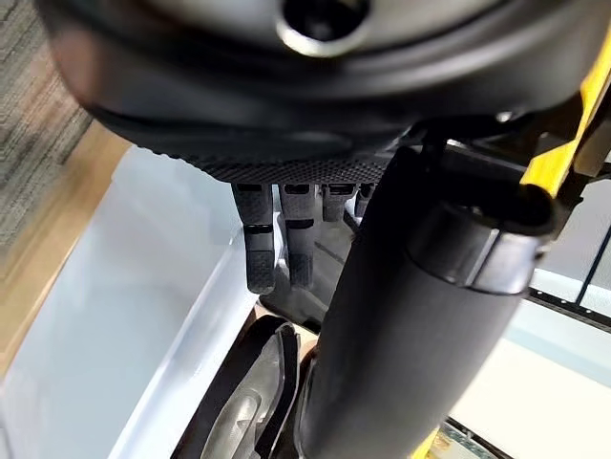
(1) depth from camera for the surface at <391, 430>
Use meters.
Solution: 0.077 meters
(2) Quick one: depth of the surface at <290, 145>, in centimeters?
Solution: 5.8 centimeters
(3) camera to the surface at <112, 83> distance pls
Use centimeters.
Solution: 4.9 centimeters
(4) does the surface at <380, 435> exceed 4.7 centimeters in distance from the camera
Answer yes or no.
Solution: Yes
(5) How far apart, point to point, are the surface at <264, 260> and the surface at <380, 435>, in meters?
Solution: 0.117 meters
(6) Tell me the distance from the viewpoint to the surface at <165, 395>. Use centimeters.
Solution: 18.9 centimeters
